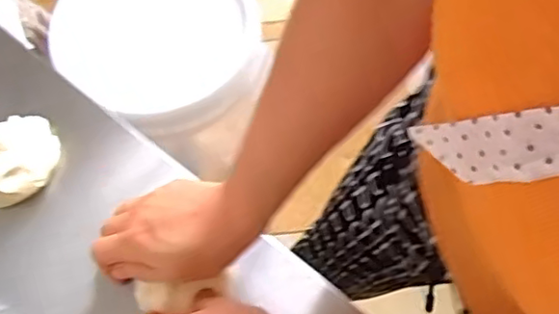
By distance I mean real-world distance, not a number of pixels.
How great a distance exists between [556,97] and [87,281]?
63.4cm

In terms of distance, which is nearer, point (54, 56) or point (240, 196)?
point (240, 196)

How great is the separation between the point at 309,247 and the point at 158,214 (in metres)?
0.395

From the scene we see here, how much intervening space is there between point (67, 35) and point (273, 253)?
2.143 feet

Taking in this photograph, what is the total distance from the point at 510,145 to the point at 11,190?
0.420 metres

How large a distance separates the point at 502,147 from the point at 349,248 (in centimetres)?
49.4

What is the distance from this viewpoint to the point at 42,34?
3.439 feet

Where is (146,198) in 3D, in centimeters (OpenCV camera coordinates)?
(-10.1, 3.2, 46.1)

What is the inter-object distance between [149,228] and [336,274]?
39.4cm

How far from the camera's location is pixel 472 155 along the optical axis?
0.238m

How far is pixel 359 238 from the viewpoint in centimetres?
66.8

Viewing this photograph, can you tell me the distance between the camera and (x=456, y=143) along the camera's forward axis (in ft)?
0.797

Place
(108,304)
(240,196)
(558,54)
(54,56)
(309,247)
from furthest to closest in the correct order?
(54,56) → (309,247) → (108,304) → (240,196) → (558,54)

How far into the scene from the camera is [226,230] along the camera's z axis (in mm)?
426

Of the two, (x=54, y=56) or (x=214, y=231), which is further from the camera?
(x=54, y=56)

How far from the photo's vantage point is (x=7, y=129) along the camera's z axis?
0.518 m

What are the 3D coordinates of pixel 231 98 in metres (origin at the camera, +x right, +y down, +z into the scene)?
(-0.077, -0.094, 0.975)

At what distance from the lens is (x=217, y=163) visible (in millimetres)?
1252

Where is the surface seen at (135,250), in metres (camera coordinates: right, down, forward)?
(-0.107, 0.070, 0.448)

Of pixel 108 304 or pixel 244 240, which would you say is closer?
pixel 244 240

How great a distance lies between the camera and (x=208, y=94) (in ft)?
3.089

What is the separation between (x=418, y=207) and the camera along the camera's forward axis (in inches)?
17.11

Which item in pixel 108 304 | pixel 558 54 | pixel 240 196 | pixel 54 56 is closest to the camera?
pixel 558 54
